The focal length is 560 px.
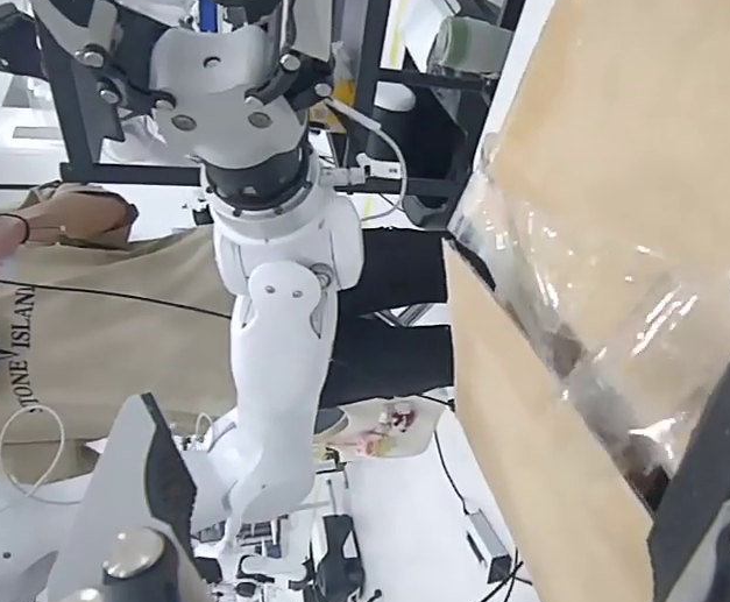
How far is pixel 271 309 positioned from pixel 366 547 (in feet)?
8.624

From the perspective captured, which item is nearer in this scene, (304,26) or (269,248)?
(304,26)

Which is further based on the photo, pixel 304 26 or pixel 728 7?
pixel 304 26

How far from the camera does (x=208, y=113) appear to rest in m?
0.300

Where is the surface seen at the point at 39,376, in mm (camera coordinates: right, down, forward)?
(-462, 115, 865)

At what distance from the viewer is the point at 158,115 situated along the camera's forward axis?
0.303 metres

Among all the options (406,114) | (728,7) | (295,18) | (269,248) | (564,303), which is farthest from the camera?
(406,114)

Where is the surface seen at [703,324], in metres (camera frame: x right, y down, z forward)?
(0.080, 0.006, 0.120)

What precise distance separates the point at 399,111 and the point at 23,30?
3.157 ft

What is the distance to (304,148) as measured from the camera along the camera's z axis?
358 millimetres

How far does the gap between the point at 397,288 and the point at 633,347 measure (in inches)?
33.10

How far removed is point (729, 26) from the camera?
118mm

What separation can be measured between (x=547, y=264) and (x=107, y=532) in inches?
5.61

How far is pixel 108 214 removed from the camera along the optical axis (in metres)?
0.908

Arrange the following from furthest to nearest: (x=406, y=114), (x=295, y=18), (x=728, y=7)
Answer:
(x=406, y=114), (x=295, y=18), (x=728, y=7)

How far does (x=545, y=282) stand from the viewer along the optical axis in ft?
0.590

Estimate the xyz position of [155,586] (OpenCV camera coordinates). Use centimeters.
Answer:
(-2.8, 3.8, 7.6)

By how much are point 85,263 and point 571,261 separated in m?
0.847

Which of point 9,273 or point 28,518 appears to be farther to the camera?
point 9,273

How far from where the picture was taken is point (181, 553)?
0.083m

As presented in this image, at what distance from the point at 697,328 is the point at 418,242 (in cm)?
87.5

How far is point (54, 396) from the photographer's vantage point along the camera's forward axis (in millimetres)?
870

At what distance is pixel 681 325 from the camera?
12.5cm
